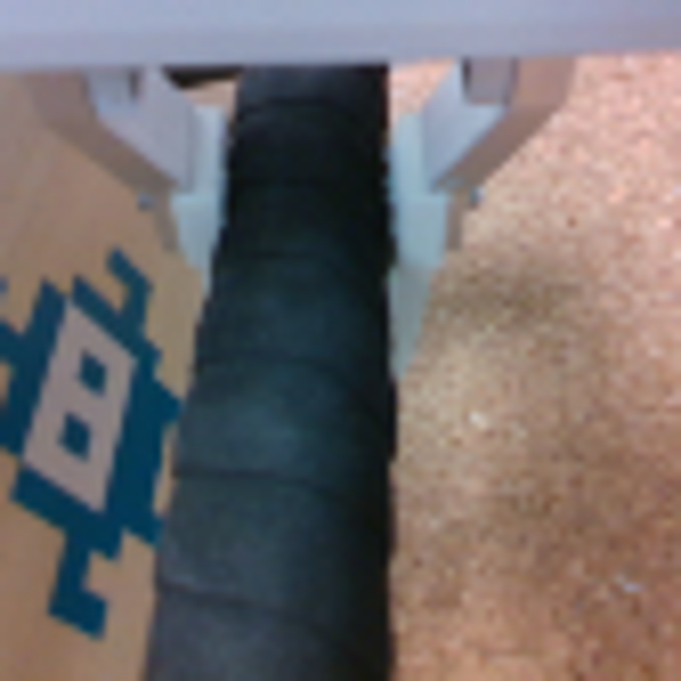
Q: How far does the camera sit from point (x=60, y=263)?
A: approx. 15.5 cm
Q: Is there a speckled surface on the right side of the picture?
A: Yes, there is.
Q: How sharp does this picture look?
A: Quite blurry and low resolution.
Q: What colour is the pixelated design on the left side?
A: The pixelated design is dark teal blue.
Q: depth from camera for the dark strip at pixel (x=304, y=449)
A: approx. 12.1 cm
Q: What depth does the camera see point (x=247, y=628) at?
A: approx. 10.8 cm
